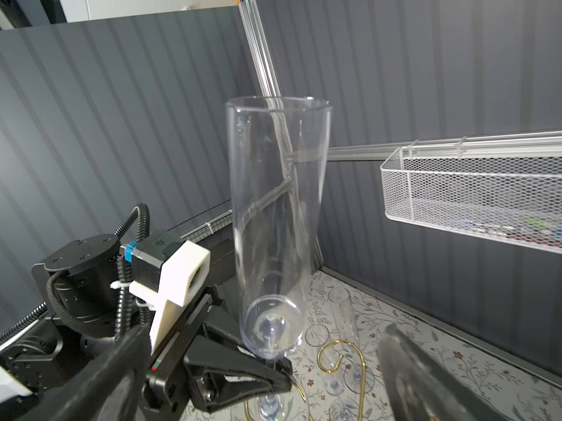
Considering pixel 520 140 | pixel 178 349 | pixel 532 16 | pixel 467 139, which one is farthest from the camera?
pixel 467 139

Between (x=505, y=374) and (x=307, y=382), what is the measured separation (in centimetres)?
42.6

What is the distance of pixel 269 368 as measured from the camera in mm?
181

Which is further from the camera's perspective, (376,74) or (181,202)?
(181,202)

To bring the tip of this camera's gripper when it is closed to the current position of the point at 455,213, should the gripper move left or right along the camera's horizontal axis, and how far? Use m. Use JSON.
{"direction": "right", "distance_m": 0.308}

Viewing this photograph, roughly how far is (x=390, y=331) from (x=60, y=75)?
0.76 meters

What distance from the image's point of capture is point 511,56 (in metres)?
0.38

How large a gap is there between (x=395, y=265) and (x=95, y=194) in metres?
0.86

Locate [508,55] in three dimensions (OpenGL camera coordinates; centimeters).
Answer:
(34.6, 22.2, -38.3)

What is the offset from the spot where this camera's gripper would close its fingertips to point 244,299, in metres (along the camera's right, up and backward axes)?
(-0.012, 0.003, -0.035)

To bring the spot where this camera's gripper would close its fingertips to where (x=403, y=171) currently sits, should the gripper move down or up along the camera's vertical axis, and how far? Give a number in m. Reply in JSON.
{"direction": "up", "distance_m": 0.116}

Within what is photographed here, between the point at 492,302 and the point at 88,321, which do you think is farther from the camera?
the point at 492,302

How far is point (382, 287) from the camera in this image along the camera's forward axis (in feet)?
2.73

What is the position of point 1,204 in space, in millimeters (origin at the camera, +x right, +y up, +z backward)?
(-612, 13, -472)

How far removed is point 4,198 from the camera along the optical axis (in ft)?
1.55

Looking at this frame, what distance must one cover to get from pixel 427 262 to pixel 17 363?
0.78 metres

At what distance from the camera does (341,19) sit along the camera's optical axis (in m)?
0.55

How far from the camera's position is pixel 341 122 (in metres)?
0.67

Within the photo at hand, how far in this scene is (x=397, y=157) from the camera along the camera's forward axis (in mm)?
551

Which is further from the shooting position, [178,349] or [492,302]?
[492,302]

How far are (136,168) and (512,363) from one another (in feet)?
3.25

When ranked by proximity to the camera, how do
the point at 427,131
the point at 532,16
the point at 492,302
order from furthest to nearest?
the point at 492,302 → the point at 427,131 → the point at 532,16

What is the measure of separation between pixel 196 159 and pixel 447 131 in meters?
0.63

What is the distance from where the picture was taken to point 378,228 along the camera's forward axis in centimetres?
73.4

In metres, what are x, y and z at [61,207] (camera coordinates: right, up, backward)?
(-0.531, 0.006, -0.533)

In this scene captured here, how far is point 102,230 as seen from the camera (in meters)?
0.59

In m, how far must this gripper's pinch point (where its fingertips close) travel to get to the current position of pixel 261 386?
0.12
